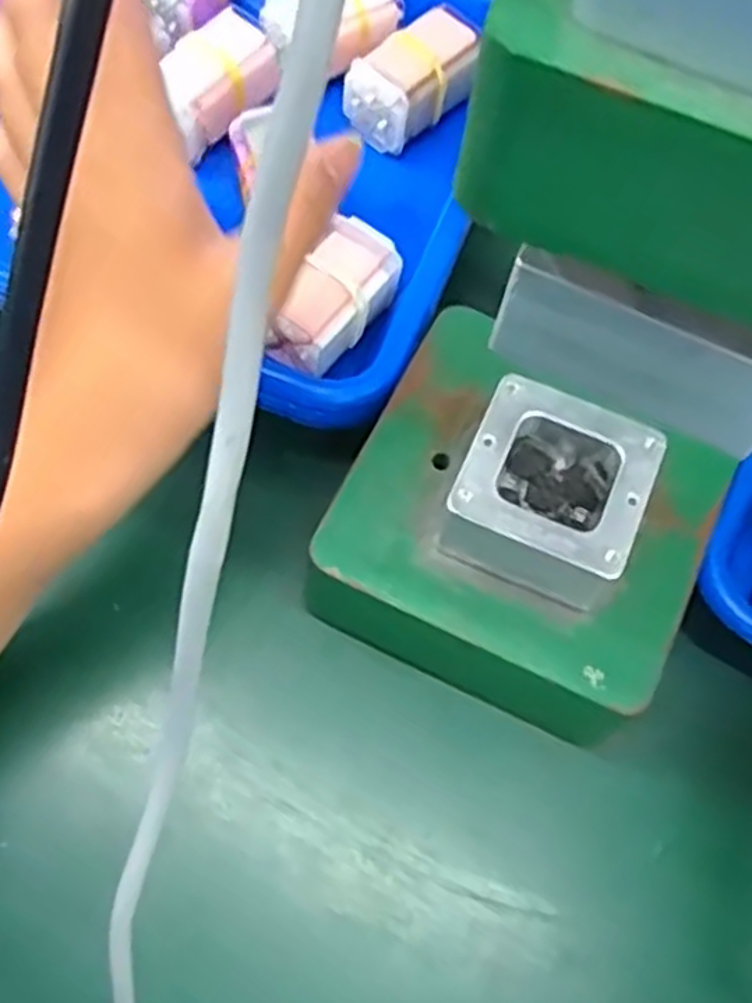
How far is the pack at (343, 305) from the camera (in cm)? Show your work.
Edge pixels: (378, 230), (288, 366)
Real size ≈ 6.4 cm
Size in the image = √((378 − 288)² + (366 − 230)²) = 163 px
Focal length ≈ 880 px
Distance = focal length × real size ÷ size in the image = 880 × 6.4 ÷ 163 = 34.6 cm
